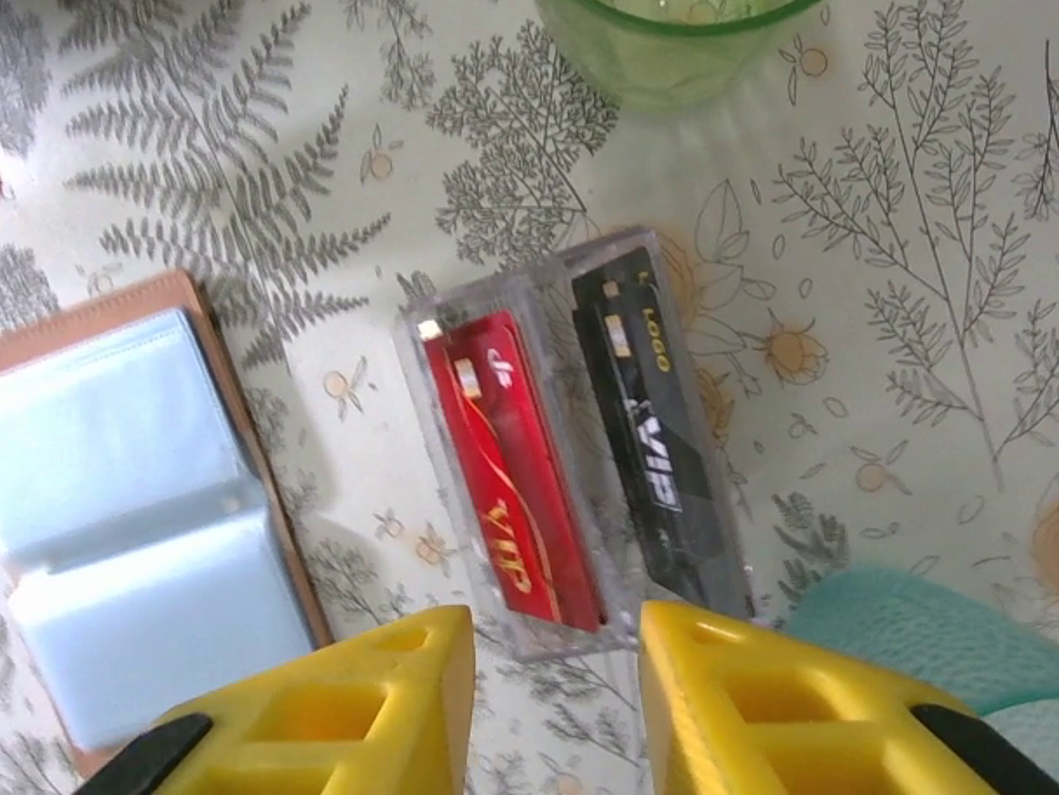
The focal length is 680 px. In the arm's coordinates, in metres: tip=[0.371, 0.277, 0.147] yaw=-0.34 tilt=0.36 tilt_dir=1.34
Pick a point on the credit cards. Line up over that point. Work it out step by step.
Credit cards: pixel (511, 483)
Going straight down, the gripper lands at: (565, 489)
Offset right in the picture: about -0.015 m
Offset up in the picture: about -0.002 m
Picture right, in the arm's axes = (cos(yaw), sin(yaw)) = (cos(-0.34), sin(-0.34)) = (0.943, -0.333)
Picture up, in the arm's axes = (-sin(yaw), cos(yaw)) = (0.333, 0.943)
Move = offset right * picture right + offset up * picture up = -0.015 * (0.943, -0.333) + (-0.002) * (0.333, 0.943) = (-0.015, 0.003) m
New position = tip + move = (0.371, 0.277) + (-0.015, 0.003) = (0.356, 0.280) m
Distance to move = sqrt((-0.015)^2 + 0.003^2) = 0.015 m
Lined up to begin with (within 0.02 m)? 0.015 < 0.02, so yes
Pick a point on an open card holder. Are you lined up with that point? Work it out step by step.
Open card holder: pixel (128, 501)
Going straight down, the gripper lands at: (565, 489)
Offset right in the picture: about -0.147 m
Offset up in the picture: about -0.015 m
Picture right, in the arm's axes = (cos(yaw), sin(yaw)) = (cos(-0.34), sin(-0.34)) = (0.943, -0.333)
Picture up, in the arm's axes = (-sin(yaw), cos(yaw)) = (0.333, 0.943)
Move = offset right * picture right + offset up * picture up = -0.147 * (0.943, -0.333) + (-0.015) * (0.333, 0.943) = (-0.144, 0.035) m
New position = tip + move = (0.371, 0.277) + (-0.144, 0.035) = (0.227, 0.312) m
Distance to move = sqrt((-0.144)^2 + 0.035^2) = 0.148 m
Lined up (within 0.02 m)? 0.148 >= 0.02, so no
